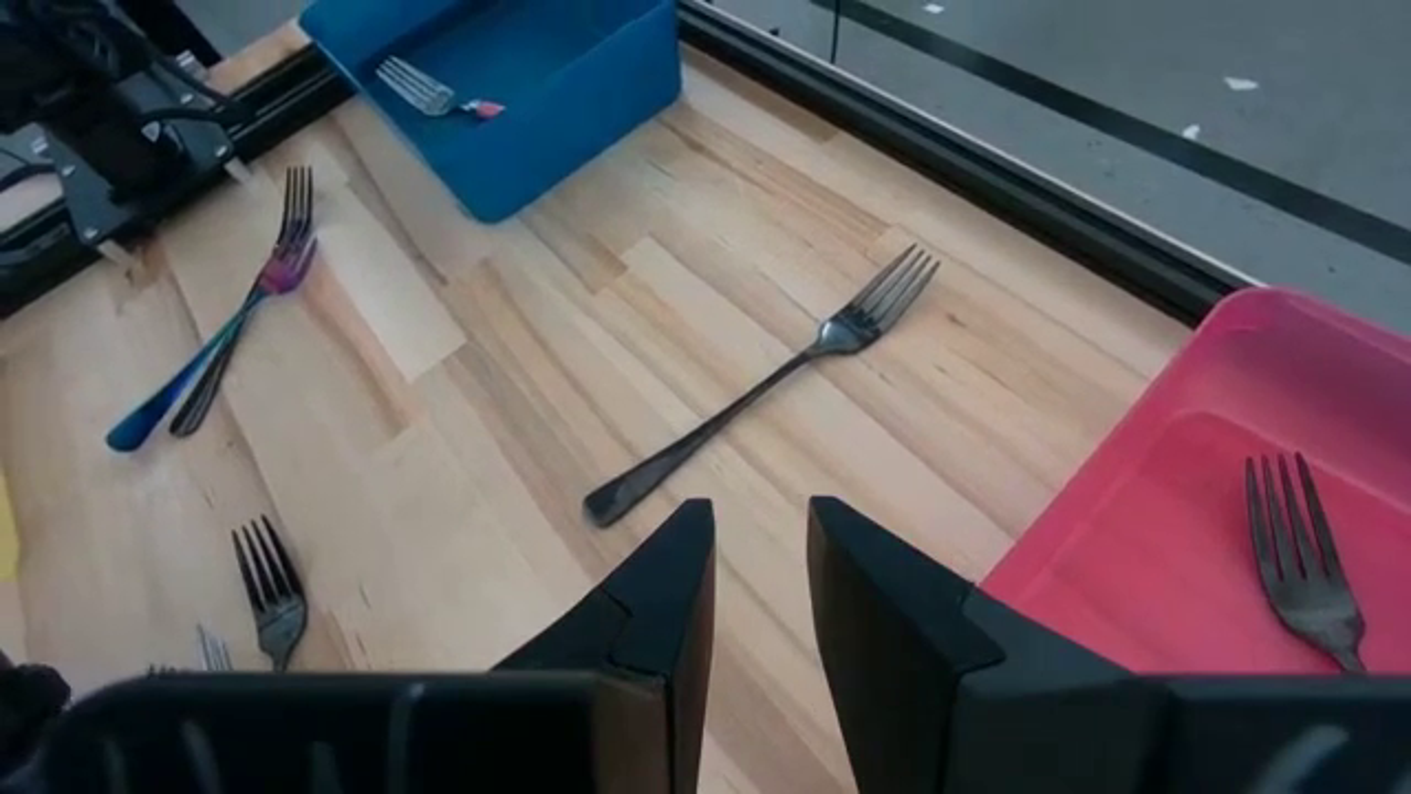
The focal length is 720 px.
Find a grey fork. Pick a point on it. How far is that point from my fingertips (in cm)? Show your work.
Where the fingertips would meet: pixel (770, 525), depth ≈ 10.9 cm
Grey fork: pixel (761, 384), depth ≈ 34.8 cm
Forward = object depth - fingertip depth = 34.8 - 10.9 = 23.9 cm
Right of the fingertips ≈ 1.9 cm
Down from the fingertips ≈ -2.8 cm
Straight-line distance = √(forward² + right² + down²) = √(23.9² + 1.9² + (-2.8)²) = 24.1 cm
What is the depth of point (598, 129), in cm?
45.4
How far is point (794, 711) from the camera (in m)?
0.271
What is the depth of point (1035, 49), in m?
1.624
